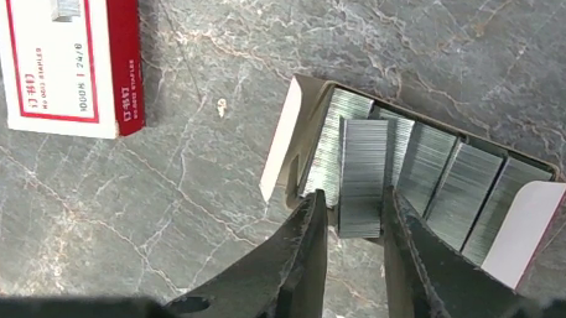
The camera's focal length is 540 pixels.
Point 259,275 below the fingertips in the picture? Yes.
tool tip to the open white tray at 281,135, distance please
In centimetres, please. That's about 2.9 cm.
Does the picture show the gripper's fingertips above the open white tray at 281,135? No.
